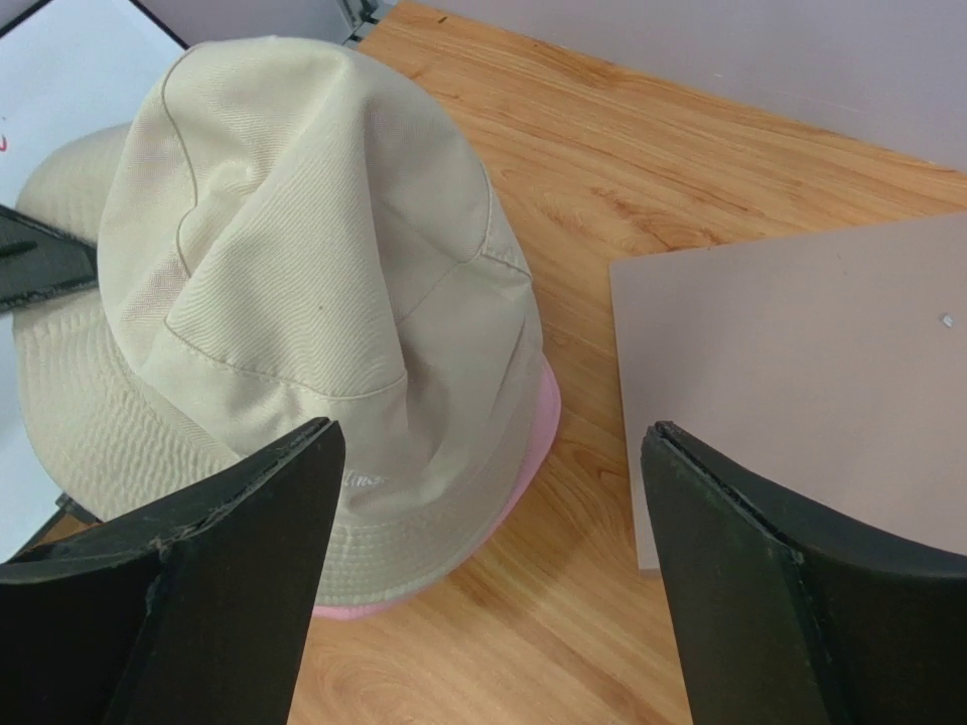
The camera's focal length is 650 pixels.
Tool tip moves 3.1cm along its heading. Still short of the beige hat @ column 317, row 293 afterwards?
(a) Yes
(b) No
a
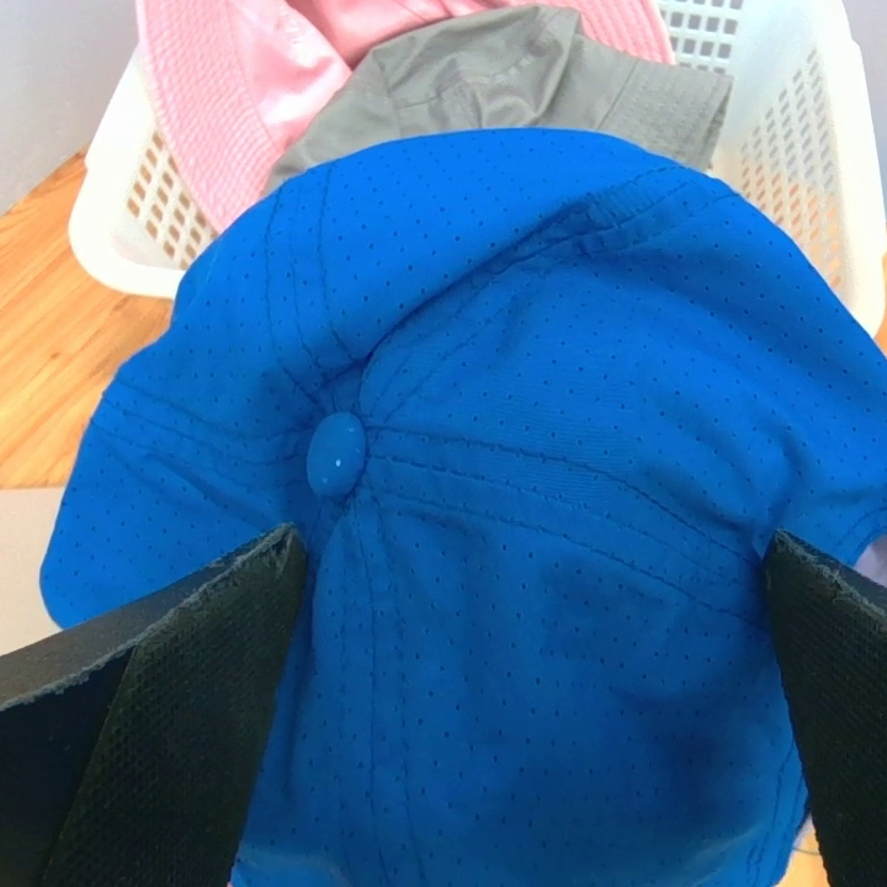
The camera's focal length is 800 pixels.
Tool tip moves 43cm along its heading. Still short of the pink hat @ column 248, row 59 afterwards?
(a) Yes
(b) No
b
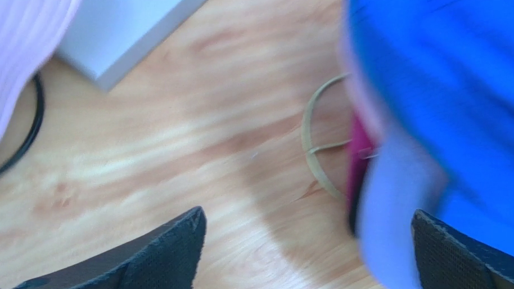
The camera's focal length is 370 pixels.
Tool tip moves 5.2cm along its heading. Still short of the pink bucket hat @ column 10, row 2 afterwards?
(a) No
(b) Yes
b
